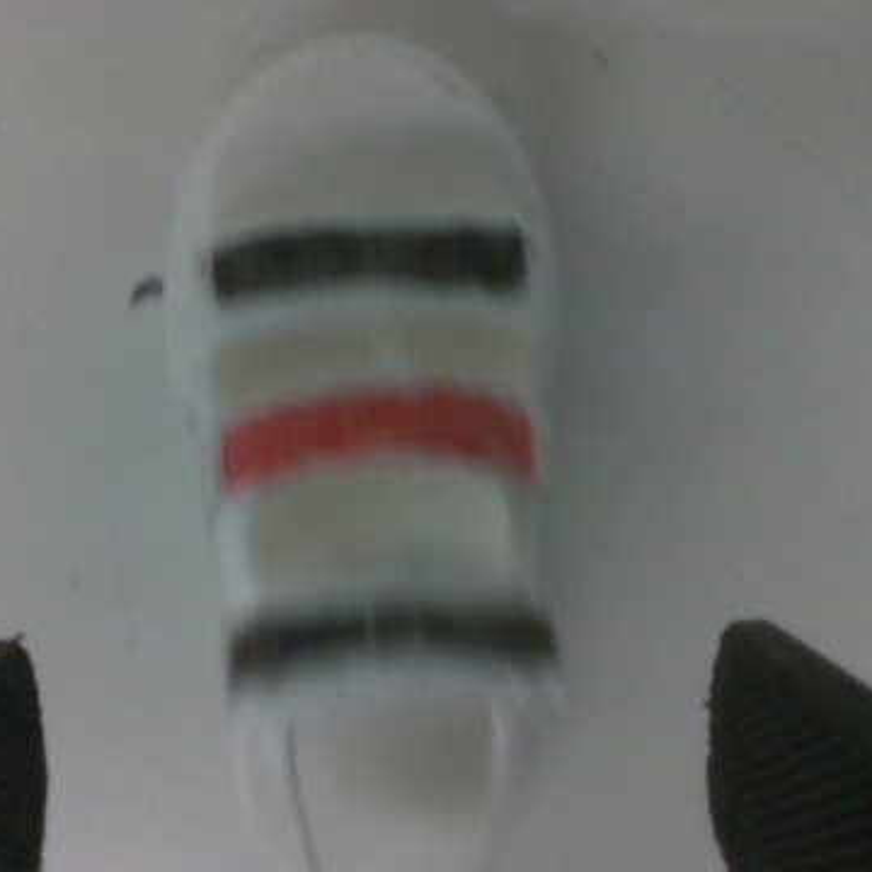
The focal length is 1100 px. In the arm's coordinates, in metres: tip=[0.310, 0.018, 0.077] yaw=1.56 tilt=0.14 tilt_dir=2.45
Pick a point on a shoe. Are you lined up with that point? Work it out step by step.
Shoe: pixel (374, 437)
Going straight down, the gripper lands at: (350, 630)
Offset right in the picture: about 0.005 m
Offset up in the picture: about 0.024 m
Picture right, in the arm's axes = (cos(yaw), sin(yaw)) = (cos(1.56), sin(1.56)) = (0.011, 1.000)
Picture up, in the arm's axes = (-sin(yaw), cos(yaw)) = (-1.000, 0.011)
Move = offset right * picture right + offset up * picture up = 0.005 * (0.011, 1.000) + 0.024 * (-1.000, 0.011) = (-0.024, 0.005) m
Target = tip + move = (0.310, 0.018) + (-0.024, 0.005) = (0.286, 0.023) m
Distance to move = sqrt((-0.024)^2 + 0.005^2) = 0.025 m
Lined up (within 0.02 m)? 0.025 >= 0.02, so no
